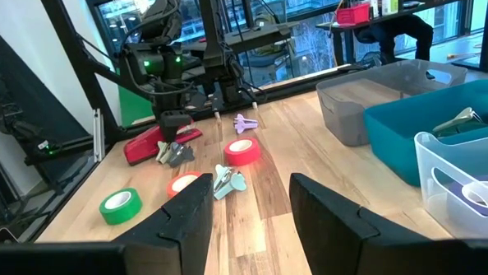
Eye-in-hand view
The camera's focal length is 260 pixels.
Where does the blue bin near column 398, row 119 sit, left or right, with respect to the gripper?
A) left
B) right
B) right
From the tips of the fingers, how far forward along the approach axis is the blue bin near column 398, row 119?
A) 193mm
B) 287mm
B) 287mm
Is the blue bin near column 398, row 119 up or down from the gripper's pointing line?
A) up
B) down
B) down
